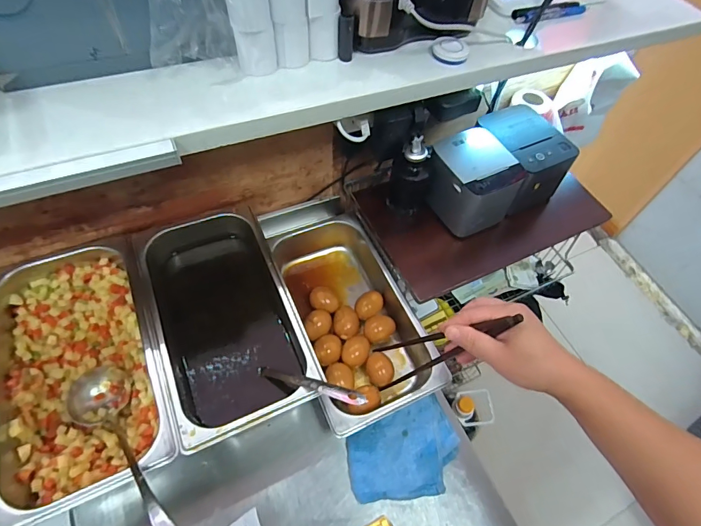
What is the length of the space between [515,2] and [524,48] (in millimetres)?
95

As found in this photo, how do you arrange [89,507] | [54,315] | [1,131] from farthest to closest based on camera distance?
[54,315]
[89,507]
[1,131]

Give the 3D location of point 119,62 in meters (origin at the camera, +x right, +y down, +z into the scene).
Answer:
(-0.259, -0.227, 0.488)

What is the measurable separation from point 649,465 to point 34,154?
2.058ft

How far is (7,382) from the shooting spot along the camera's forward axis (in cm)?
52.7

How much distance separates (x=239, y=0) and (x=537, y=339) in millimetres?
456

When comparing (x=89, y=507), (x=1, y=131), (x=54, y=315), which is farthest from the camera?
(x=54, y=315)

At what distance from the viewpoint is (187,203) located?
2.065 ft

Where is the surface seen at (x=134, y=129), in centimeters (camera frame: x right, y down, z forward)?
(-22.5, -14.1, 45.5)

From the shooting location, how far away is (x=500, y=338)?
1.379 ft

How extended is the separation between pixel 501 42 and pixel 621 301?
1.480 m

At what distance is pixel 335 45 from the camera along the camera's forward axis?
0.530 meters

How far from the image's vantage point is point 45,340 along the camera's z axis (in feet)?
1.922

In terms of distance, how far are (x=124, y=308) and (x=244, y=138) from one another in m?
0.291

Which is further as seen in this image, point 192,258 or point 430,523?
point 192,258

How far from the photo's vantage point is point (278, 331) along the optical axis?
60.7 cm

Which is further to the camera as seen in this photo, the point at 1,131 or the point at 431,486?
the point at 431,486

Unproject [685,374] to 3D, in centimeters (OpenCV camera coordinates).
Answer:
(129.7, 43.1, 154.6)

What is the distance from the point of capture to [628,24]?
679mm

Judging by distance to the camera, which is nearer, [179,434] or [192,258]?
[179,434]

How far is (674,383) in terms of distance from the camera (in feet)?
5.089

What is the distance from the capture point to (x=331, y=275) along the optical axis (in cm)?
71.4

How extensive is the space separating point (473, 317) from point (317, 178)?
378 mm
